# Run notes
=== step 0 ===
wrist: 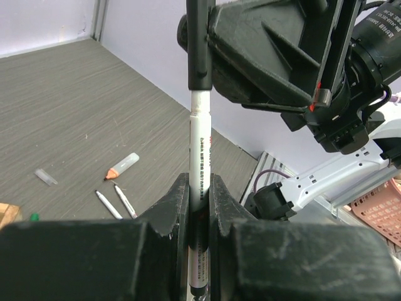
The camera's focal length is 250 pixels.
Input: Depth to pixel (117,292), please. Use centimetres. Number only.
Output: 3.1
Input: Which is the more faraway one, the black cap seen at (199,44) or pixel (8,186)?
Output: pixel (8,186)
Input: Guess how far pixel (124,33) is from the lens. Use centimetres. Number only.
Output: 82.9
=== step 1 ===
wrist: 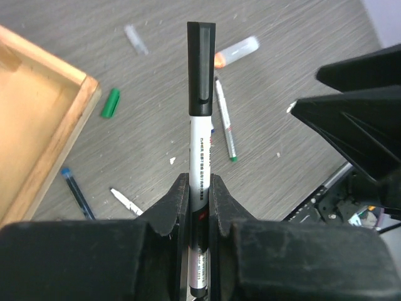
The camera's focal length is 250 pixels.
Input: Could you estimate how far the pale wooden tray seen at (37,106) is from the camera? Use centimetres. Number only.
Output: 29.9
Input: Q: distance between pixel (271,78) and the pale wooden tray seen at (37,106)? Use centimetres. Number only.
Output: 35.2
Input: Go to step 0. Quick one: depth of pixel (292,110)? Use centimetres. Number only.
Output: 16.2
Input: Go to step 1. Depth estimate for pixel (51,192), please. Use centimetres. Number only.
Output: 30.6
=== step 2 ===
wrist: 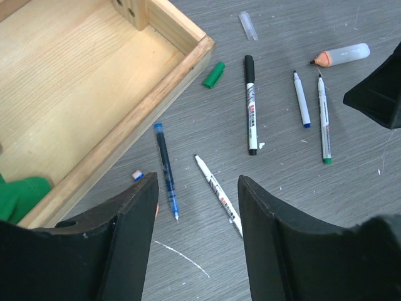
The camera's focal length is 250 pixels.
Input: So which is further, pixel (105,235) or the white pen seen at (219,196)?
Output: white pen seen at (219,196)
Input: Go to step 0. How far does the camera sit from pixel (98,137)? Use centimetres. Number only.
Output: 58.8
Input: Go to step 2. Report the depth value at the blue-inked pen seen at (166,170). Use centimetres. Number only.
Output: 30.0
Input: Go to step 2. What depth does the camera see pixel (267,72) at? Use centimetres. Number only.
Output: 35.5
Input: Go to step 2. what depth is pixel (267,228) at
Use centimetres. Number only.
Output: 8.6
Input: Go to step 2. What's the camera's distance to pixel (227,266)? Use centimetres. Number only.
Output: 29.9
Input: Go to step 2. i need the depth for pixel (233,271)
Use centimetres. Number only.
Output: 29.9
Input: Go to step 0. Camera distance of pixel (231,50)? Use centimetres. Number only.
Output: 10.6
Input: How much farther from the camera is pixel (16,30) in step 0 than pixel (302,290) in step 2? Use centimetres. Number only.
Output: 56.8
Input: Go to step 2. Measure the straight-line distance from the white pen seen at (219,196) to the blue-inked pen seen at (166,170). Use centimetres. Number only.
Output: 7.2
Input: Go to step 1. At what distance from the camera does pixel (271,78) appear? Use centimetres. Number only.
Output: 42.1
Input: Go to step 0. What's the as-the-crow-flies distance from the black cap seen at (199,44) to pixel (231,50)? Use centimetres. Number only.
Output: 1.5
